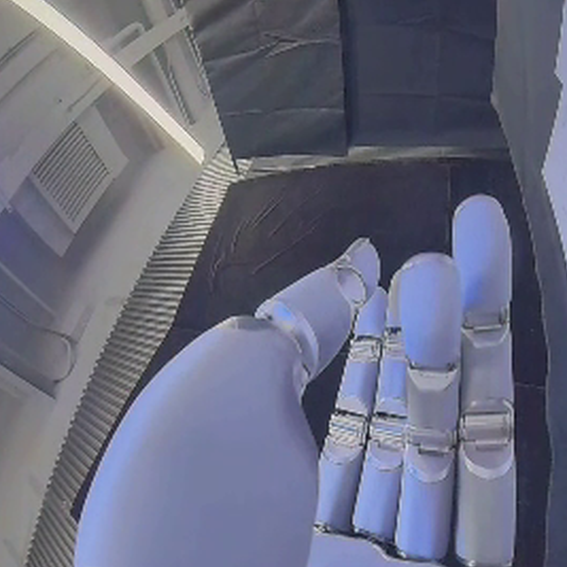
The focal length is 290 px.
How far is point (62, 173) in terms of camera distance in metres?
1.608

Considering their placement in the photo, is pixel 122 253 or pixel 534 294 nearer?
pixel 534 294

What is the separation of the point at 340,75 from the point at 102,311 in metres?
1.529

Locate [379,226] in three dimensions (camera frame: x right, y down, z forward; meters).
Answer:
(0.341, -0.175, 1.021)

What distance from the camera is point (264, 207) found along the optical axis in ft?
4.444

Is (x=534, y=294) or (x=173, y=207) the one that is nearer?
(x=534, y=294)

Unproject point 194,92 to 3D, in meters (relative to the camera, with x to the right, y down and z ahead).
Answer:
(-0.870, -1.545, 2.672)

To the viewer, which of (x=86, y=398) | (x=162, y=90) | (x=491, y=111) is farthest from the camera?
(x=162, y=90)

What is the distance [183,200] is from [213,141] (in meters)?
0.586

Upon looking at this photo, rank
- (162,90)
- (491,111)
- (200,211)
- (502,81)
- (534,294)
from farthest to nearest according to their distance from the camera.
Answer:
(162,90) → (200,211) → (491,111) → (534,294) → (502,81)

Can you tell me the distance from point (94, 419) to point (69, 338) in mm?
565

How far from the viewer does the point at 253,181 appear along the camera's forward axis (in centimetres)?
152.3

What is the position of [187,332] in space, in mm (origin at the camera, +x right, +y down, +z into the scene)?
(-378, 145, 1105)

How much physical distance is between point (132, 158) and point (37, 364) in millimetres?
1386

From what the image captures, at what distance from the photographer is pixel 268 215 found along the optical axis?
130.2 centimetres

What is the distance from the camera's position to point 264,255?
1.165 meters

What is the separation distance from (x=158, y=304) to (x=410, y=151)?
1264 mm

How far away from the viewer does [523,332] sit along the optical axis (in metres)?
0.633

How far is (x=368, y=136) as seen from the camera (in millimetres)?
1245

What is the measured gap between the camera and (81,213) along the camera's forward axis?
172.7cm

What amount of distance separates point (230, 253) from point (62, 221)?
51.26 inches

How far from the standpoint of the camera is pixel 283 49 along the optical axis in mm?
1125

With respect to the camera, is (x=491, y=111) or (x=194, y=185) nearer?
(x=491, y=111)
